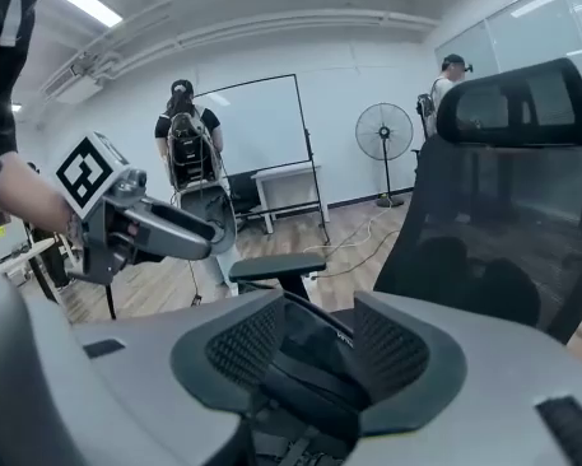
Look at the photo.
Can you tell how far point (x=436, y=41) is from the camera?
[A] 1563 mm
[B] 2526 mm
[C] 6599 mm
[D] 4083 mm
A
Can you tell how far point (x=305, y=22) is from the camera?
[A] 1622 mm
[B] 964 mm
A
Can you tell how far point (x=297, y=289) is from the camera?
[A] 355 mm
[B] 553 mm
B
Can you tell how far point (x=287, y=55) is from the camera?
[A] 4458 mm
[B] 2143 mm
B
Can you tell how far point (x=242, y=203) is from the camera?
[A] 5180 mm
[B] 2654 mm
B
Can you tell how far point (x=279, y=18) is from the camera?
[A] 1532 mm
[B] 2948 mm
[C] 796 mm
A
